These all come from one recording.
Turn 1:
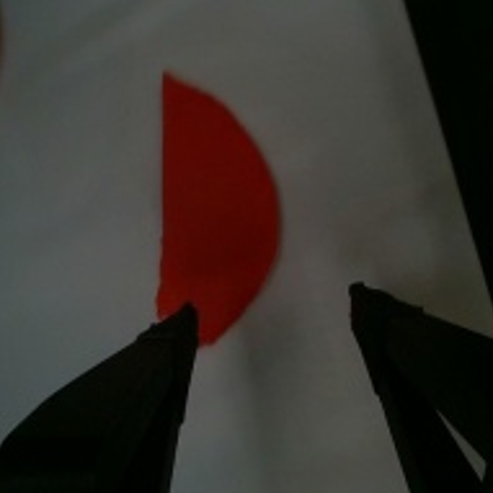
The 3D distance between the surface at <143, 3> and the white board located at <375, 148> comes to 11.5 centimeters.
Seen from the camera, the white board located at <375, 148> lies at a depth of 18.3 centimeters.
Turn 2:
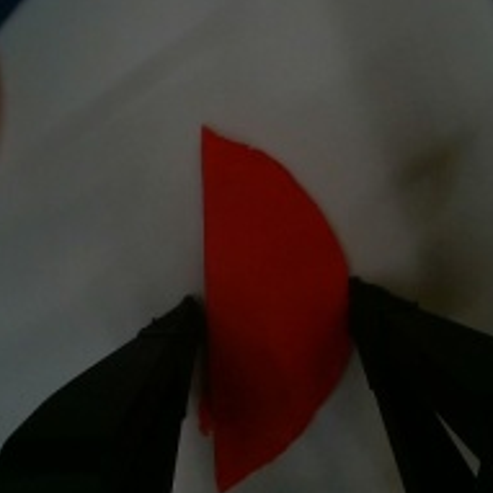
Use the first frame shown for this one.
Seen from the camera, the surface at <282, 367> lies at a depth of 19.5 centimeters.
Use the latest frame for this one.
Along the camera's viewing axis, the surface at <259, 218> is 13.9 centimeters out.
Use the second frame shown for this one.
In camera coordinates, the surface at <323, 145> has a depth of 14.1 centimeters.
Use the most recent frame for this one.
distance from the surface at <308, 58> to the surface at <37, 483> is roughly 12.1 centimeters
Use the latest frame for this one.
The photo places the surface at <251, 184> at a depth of 13.9 centimeters.
